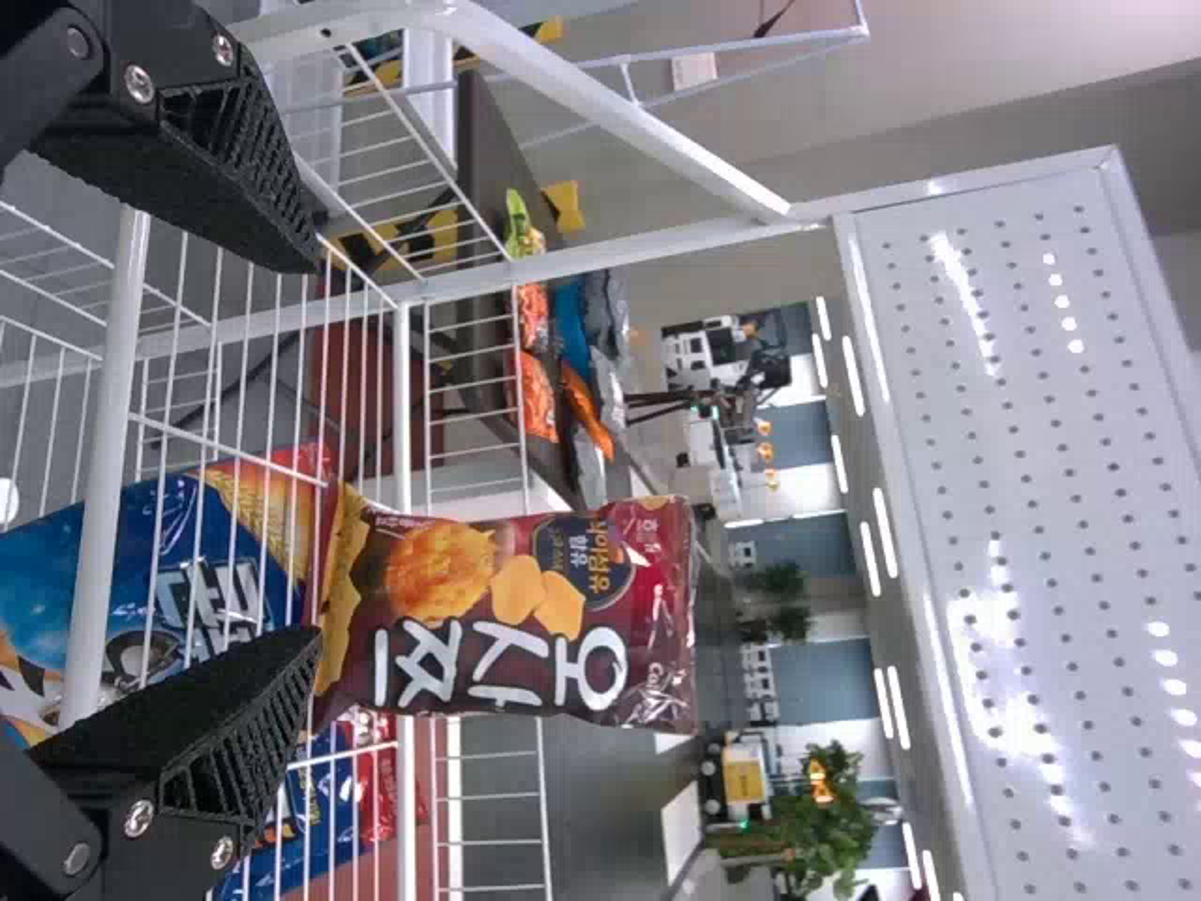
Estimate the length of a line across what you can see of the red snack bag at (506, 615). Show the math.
Actual size ≈ 22.9 cm
Endpoints: (331, 615), (691, 615)
Apparent size = 691 − 331 = 360 px
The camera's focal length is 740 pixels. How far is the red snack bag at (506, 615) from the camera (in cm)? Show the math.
Depth = focal length × actual size / apparent size = 740 × 22.9 / 360 = 47.1 cm
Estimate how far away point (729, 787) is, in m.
6.874
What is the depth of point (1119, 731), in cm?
40.0
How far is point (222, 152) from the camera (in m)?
0.116
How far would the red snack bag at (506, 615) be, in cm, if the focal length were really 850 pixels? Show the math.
Depth = focal length × actual size / apparent size = 850 × 22.9 / 360 = 54.1 cm
